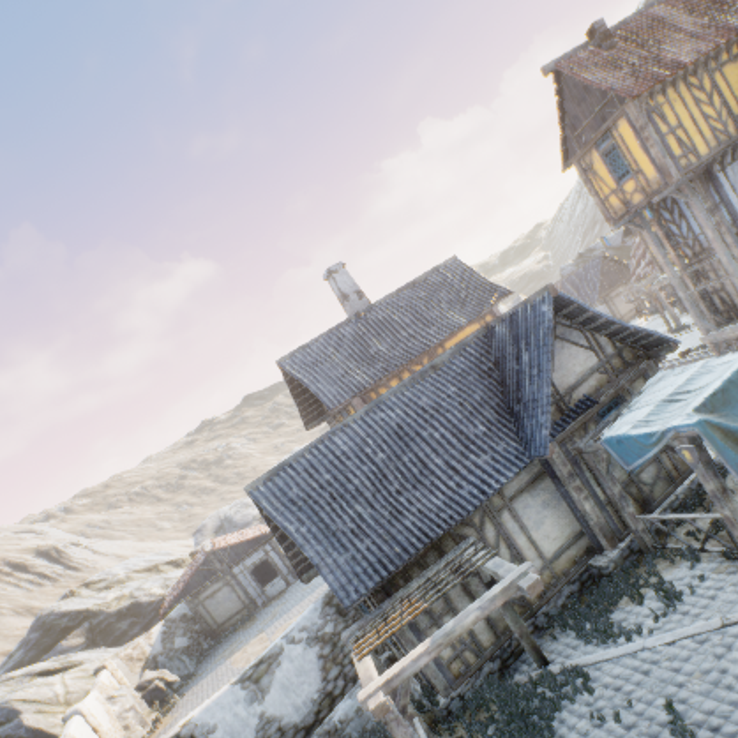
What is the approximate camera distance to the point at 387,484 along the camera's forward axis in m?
12.6

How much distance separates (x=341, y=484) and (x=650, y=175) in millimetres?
15996

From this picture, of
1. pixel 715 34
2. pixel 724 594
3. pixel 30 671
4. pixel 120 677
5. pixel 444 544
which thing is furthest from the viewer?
pixel 30 671

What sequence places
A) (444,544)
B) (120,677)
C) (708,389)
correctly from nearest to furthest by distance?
1. (708,389)
2. (444,544)
3. (120,677)

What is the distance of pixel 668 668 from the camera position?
852cm

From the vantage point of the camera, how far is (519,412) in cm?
1327

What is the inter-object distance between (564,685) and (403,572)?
149 inches

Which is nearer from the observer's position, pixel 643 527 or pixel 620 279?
pixel 643 527

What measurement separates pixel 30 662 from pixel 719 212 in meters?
47.1

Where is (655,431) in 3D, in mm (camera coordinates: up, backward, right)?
(-1216, -10162, 5443)

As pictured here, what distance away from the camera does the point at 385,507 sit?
1215cm

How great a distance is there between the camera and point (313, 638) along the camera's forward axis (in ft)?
44.1

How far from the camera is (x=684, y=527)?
12261mm

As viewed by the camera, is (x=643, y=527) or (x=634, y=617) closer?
(x=634, y=617)

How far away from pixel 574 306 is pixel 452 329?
11007 mm

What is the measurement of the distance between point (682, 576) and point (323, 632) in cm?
849

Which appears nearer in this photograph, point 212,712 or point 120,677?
point 212,712

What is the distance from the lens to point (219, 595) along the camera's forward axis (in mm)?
31684

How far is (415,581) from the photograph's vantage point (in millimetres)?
10575

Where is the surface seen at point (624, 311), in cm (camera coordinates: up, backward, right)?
(455, -4675, 2157)

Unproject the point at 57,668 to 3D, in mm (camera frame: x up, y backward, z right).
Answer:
(-14993, -27652, -15348)

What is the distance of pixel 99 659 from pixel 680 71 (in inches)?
1375

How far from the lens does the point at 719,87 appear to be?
65.8 feet
